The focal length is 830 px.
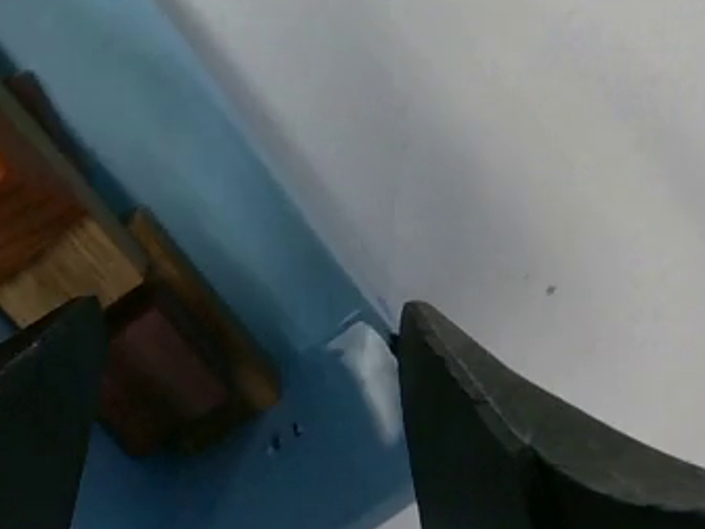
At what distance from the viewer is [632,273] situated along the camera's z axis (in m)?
0.235

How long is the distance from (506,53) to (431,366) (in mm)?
116

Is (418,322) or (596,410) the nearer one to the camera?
(418,322)

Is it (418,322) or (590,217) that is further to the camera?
(590,217)

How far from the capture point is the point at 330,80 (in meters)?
0.203

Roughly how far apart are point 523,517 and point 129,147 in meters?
0.155

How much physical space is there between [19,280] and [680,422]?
7.56 inches

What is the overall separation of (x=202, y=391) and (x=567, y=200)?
4.24 inches

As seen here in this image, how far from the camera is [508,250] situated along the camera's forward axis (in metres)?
0.227

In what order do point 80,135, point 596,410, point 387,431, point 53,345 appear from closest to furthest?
1. point 53,345
2. point 387,431
3. point 80,135
4. point 596,410

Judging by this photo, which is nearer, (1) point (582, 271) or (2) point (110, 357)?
(2) point (110, 357)

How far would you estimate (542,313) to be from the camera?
0.235 m

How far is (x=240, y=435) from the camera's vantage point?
20.7 cm

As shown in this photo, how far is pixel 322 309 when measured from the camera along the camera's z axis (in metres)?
0.225

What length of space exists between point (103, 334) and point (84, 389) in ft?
0.054

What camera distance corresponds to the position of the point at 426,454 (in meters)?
0.119

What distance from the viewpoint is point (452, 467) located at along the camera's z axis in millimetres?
103

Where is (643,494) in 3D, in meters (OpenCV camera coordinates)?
(0.022, 0.018, 0.067)

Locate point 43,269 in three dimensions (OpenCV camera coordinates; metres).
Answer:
(-0.070, 0.001, 0.181)

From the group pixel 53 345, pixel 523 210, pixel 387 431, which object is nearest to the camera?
pixel 53 345

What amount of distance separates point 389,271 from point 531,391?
0.402 ft

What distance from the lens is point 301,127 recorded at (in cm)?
20.7

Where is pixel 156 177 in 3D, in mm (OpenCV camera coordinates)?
(-50, -22, 206)
